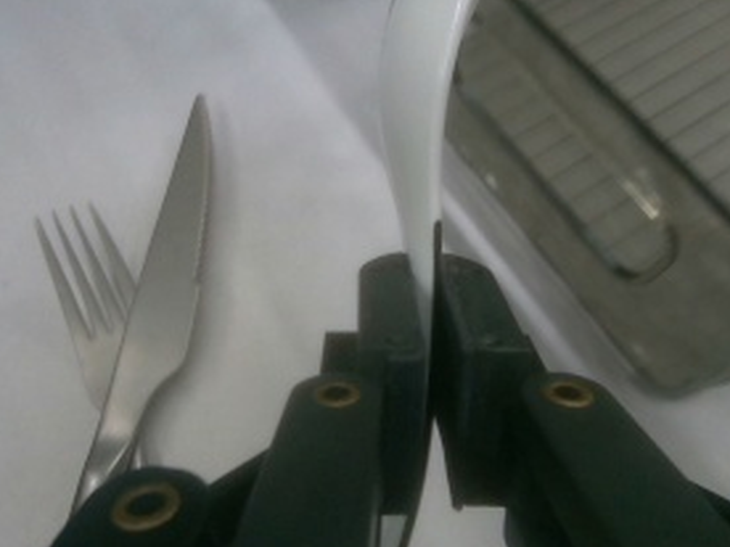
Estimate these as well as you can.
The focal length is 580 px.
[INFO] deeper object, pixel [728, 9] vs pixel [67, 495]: Pixel [728, 9]
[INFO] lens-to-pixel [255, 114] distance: 21.3 centimetres
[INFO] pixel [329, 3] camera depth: 23.3 centimetres
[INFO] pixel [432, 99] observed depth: 8.7 centimetres
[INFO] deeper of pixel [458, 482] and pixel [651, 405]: Pixel [651, 405]
